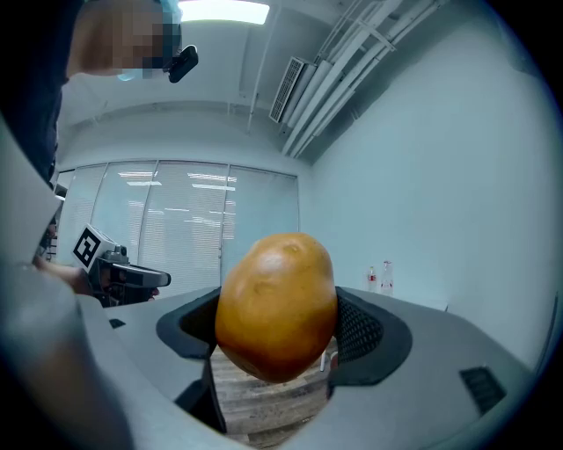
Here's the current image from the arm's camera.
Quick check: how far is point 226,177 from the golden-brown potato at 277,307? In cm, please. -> approx. 210.3 centimeters
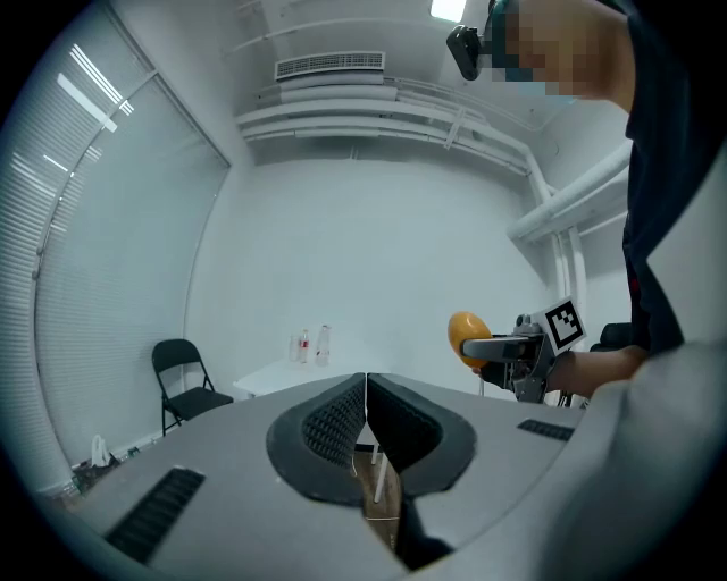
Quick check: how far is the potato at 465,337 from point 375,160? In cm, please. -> approx. 196.9 centimeters
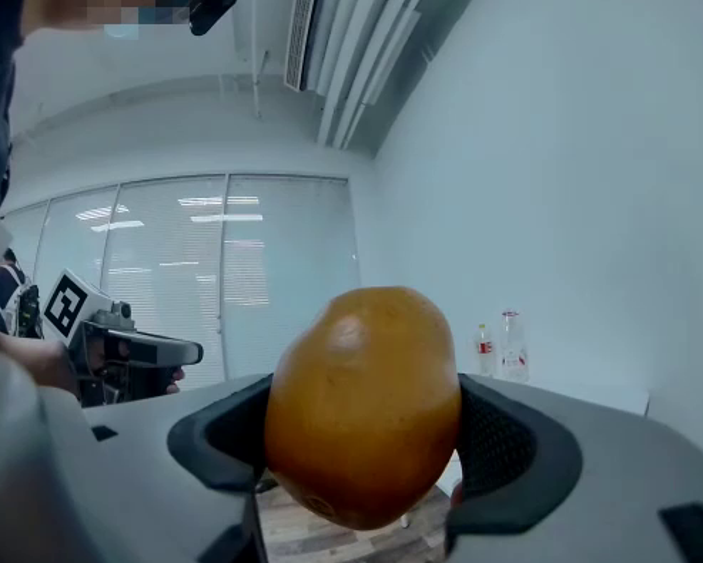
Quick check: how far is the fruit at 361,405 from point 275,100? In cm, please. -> approx. 298.5 centimeters
